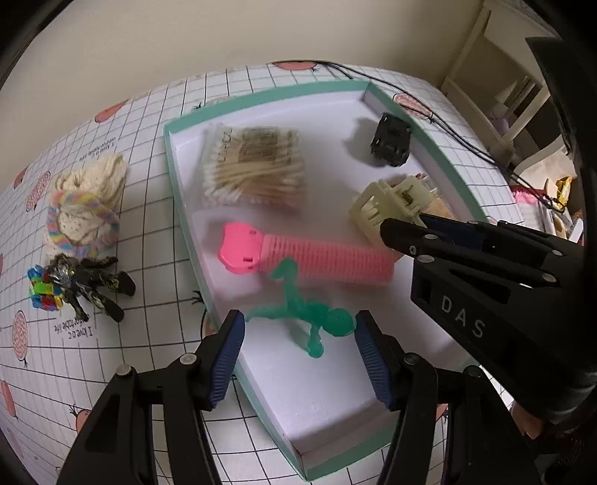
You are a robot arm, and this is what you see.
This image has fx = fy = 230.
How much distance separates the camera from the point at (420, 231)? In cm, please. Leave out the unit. 11.0
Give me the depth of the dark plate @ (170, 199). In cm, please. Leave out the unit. Can't see any dark plate
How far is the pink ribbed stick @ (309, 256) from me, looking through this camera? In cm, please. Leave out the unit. 13.2
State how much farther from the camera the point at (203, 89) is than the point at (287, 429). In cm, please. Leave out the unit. 9.7
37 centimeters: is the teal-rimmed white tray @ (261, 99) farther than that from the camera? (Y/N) N
